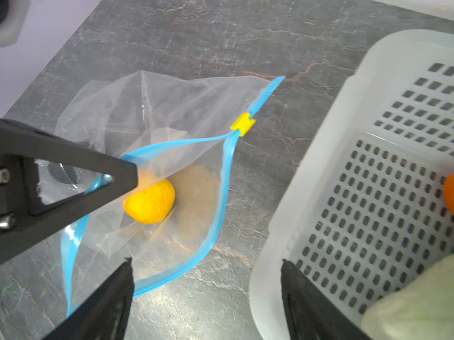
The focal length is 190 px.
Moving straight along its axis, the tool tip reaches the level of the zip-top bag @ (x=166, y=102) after twenty-eight centimetres.
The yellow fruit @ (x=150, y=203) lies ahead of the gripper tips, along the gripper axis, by twelve centimetres.
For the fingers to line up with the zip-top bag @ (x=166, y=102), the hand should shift six centimetres to the left.
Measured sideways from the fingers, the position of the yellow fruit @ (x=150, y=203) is six centimetres to the left.
